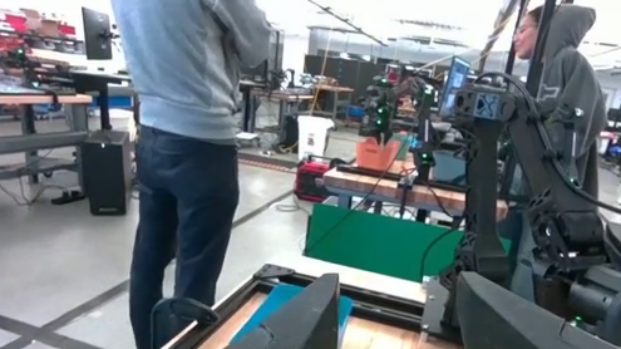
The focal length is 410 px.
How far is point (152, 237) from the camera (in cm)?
138.0
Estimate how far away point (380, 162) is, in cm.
188.8
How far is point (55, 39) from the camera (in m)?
3.986
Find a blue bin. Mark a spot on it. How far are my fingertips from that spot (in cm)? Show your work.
Where the fingertips would meet: at (402, 292), depth ≈ 11.0 cm
Blue bin: at (451, 163), depth ≈ 185.8 cm
Forward = object depth - fingertip depth = 185.8 - 11.0 = 174.8 cm
Right of the fingertips ≈ 38.2 cm
Down from the fingertips ≈ -28.3 cm
Distance = √(forward² + right² + down²) = √(174.8² + 38.2² + (-28.3)²) = 181.1 cm
